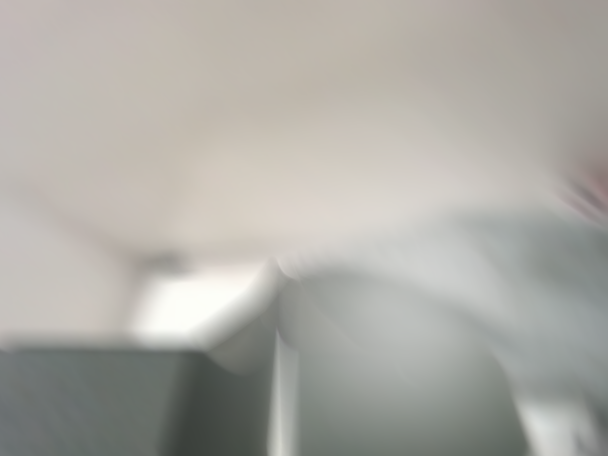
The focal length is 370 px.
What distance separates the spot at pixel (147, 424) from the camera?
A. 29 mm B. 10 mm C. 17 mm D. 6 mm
A
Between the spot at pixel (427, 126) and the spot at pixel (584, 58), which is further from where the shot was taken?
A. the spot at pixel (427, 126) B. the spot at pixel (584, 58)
A
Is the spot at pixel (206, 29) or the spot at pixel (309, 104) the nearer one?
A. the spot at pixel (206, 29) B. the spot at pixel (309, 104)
A
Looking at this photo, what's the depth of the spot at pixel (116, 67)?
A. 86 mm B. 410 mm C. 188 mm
B
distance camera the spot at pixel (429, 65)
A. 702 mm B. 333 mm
B
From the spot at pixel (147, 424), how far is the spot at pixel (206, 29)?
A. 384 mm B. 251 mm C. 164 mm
A
